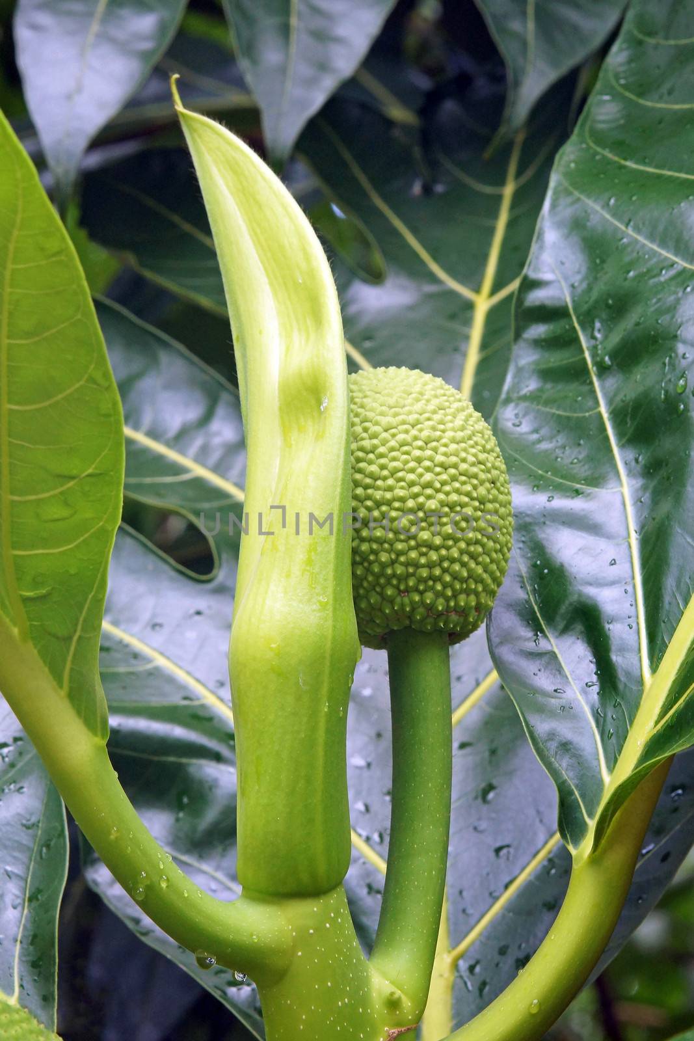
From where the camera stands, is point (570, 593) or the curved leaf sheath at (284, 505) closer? The curved leaf sheath at (284, 505) is nearer.
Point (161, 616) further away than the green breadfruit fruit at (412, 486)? Yes
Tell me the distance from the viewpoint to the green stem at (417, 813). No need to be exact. Approximately 293 millimeters.
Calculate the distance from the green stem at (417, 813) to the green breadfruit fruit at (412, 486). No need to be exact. That's roughly 63 millimeters.
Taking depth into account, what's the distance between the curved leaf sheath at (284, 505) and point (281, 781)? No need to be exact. Looks like 50 millimeters.
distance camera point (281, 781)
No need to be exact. 274 millimeters.
